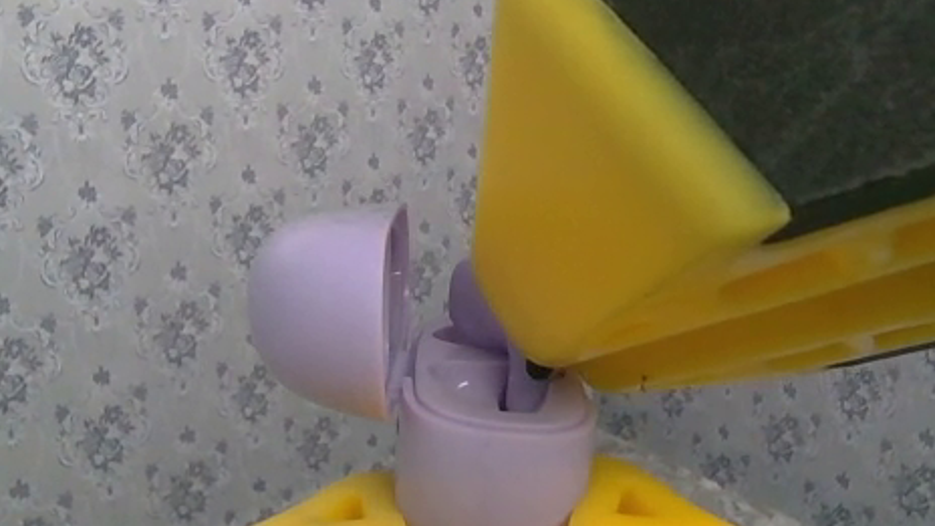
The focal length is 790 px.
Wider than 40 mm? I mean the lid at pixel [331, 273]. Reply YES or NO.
NO
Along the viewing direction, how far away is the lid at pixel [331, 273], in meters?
Estimated at 0.077 m.
